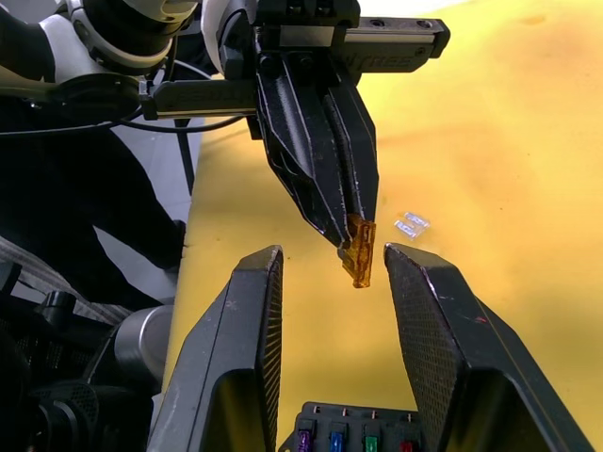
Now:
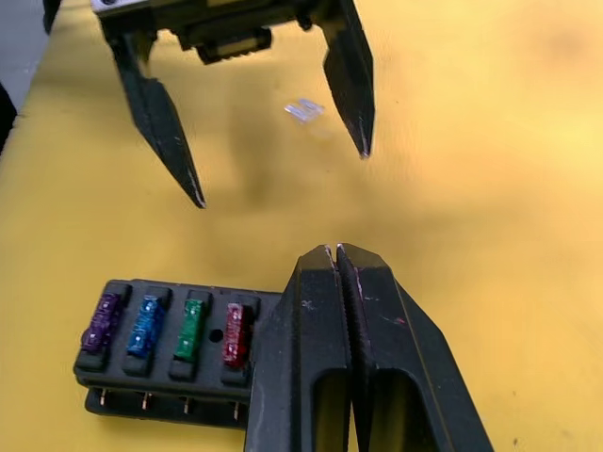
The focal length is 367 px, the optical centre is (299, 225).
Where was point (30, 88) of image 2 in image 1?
[189, 216]
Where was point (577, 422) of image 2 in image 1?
out of view
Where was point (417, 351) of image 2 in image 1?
on the gripper
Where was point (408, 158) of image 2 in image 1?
[517, 270]
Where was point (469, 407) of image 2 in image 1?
on the gripper
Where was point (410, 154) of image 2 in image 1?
[519, 266]
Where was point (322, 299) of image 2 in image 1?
on the gripper
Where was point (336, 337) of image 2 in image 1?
on the gripper
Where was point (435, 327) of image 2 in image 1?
on the gripper
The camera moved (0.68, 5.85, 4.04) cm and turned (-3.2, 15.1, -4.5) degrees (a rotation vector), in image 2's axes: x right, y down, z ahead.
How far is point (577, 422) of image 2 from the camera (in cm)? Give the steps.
Same point in image 1: out of view, so can't triangulate
Depth ~ 13.2 cm
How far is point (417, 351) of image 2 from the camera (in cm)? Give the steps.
Same point in image 1: it moves with the camera, so can't triangulate
Depth ~ 6.2 cm
